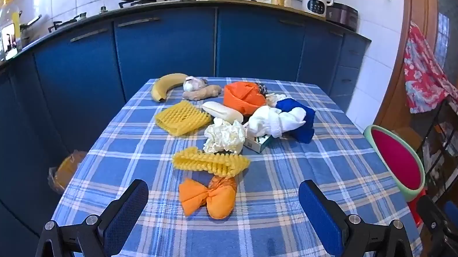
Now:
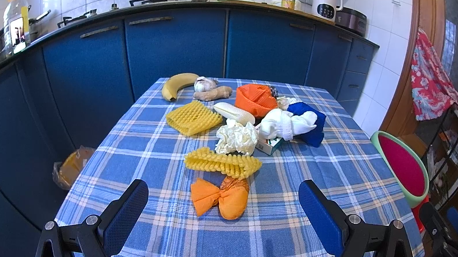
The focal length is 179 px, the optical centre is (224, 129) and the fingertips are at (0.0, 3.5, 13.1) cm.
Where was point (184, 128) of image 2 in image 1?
[173, 129]
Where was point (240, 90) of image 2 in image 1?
[227, 88]
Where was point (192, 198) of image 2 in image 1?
[180, 198]
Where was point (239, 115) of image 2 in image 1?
[227, 114]
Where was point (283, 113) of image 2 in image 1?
[271, 110]
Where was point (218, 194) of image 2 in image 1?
[206, 193]
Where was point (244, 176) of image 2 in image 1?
[231, 175]
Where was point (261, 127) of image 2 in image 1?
[248, 125]
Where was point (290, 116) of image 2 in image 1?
[278, 113]
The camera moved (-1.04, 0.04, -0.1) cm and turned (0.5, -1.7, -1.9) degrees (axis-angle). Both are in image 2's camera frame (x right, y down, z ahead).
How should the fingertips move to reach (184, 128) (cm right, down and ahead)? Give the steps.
Match in image 1: (173, 129)
Lens distortion: small
Without the rotation = (173, 129) rotated by (-0.5, 1.7, 1.9) degrees = (179, 129)
Disparity in x = 179 - 184 = -5 px, too small to triangulate
Depth by eye ≈ 30.0 cm
Right of the camera ≈ -6.9 cm
Down from the camera ≈ -0.1 cm
From the fingertips = (right, down, depth) - fingertips = (-6.9, -0.1, 30.0) - (0.0, 3.5, 13.1) = (-6.9, -3.6, 16.9) cm
If I closed now, would that point be between the fingertips? no
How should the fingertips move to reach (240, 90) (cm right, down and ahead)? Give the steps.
Match in image 1: (227, 88)
Lens distortion: small
Without the rotation = (227, 88) rotated by (-0.5, 1.7, 1.9) degrees = (234, 90)
Disparity in x = 234 - 240 = -6 px, too small to triangulate
Depth by eye ≈ 32.8 cm
Right of the camera = (x - centre x) * depth / focal length = (240 - 224) * 32.8 / 179 = 2.9 cm
Down from the camera = (y - centre y) * depth / focal length = (90 - 129) * 32.8 / 179 = -7.1 cm
From the fingertips = (right, down, depth) - fingertips = (2.9, -7.1, 32.8) - (0.0, 3.5, 13.1) = (2.9, -10.6, 19.7) cm
If I closed now, would that point be between the fingertips? no
